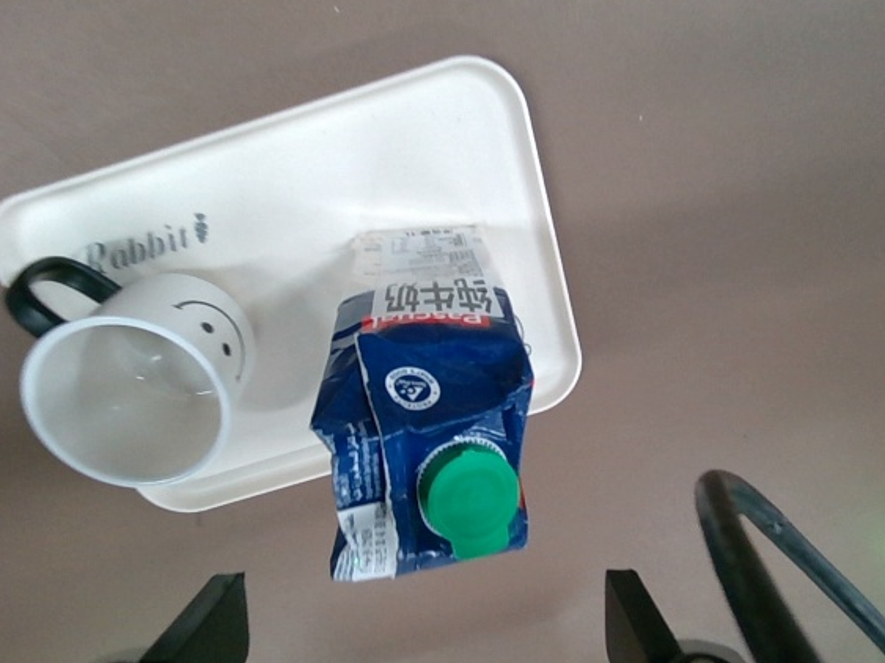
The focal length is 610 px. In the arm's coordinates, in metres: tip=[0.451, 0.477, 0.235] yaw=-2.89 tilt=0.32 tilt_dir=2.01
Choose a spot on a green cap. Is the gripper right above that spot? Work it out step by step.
Green cap: at (467, 503)
Where the gripper would land: (424, 527)
Error right in the picture: about 0.013 m
Error up in the picture: about 0.009 m
Picture right, in the arm's axes = (cos(yaw), sin(yaw)) = (cos(-2.89), sin(-2.89)) = (-0.969, -0.249)
Picture up, in the arm's axes = (-sin(yaw), cos(yaw)) = (0.249, -0.969)
Move = error right * picture right + error up * picture up = 0.013 * (-0.969, -0.249) + 0.009 * (0.249, -0.969) = (-0.010, -0.012) m
Target = tip + move = (0.451, 0.477) + (-0.010, -0.012) = (0.441, 0.465) m
Distance to move = sqrt((-0.010)^2 + (-0.012)^2) = 0.016 m
Lined up (within 0.02 m)? 0.016 < 0.02, so yes
